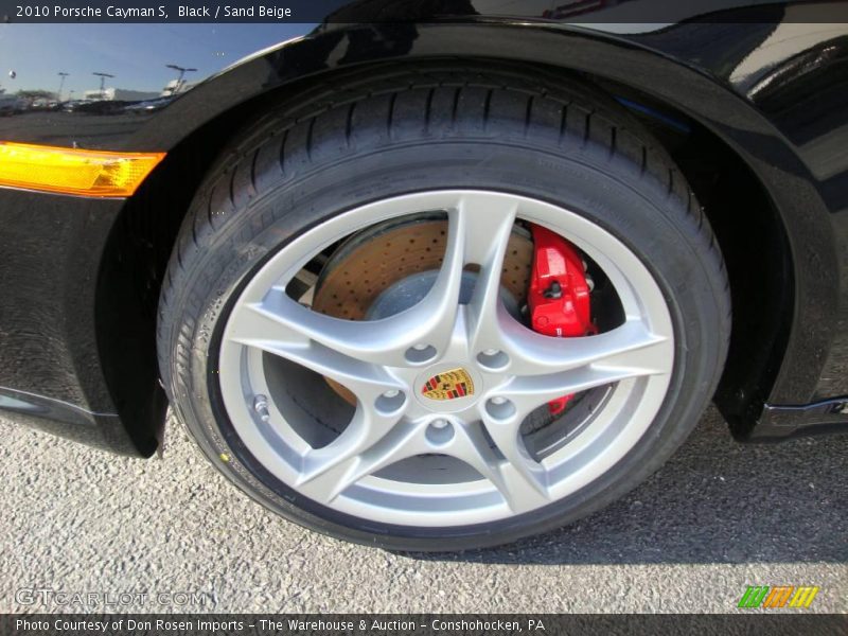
### I want to know how far the porsche crest center cap seen at [448, 385] is from the spot at pixel [88, 478].
A. 1.8ft
B. 0.9ft
C. 0.5ft
D. 0.2ft
A.

### Any idea how far the drilled brake rotor seen at [399, 264] is from the silver alloy wheel seen at [447, 349]?
A. 0.6ft
B. 0.4ft
B.

### At what distance from the camera does the red brake caliper appear?
A. 2.1ft
B. 4.3ft
C. 8.7ft
B.

